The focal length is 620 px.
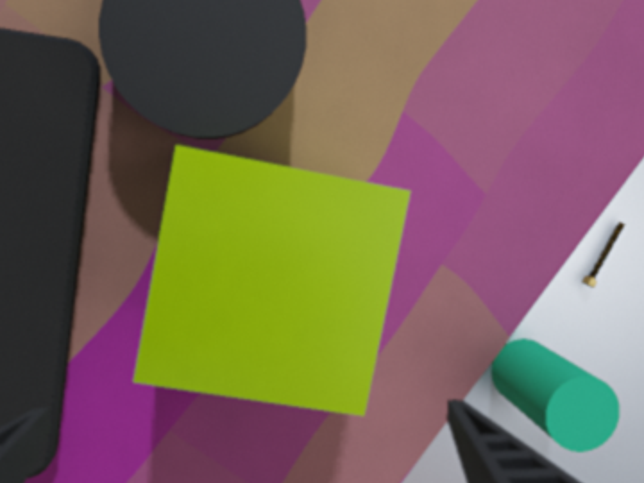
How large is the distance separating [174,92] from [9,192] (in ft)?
0.207

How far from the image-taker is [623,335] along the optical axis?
23.9 cm

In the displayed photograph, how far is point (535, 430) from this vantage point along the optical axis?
0.238 meters

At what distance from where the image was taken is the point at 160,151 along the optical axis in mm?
203

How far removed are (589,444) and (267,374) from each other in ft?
0.350

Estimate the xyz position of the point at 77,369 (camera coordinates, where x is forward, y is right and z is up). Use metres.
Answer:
(0.209, -0.082, -0.043)

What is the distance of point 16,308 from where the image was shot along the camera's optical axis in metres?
0.195

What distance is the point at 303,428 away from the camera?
8.79 inches

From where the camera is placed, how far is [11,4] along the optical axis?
0.190 metres

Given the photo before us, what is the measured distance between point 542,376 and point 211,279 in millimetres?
114

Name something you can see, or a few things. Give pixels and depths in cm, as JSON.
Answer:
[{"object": "cylinder", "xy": [557, 394], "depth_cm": 19.3}, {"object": "block", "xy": [271, 283], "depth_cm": 15.5}, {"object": "bolt", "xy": [603, 256], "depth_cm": 23.0}, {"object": "cap", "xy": [203, 33], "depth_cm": 17.5}]

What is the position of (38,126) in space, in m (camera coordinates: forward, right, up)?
(0.189, -0.088, 0.036)

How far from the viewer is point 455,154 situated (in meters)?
0.218

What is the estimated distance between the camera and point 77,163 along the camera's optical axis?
0.630 feet
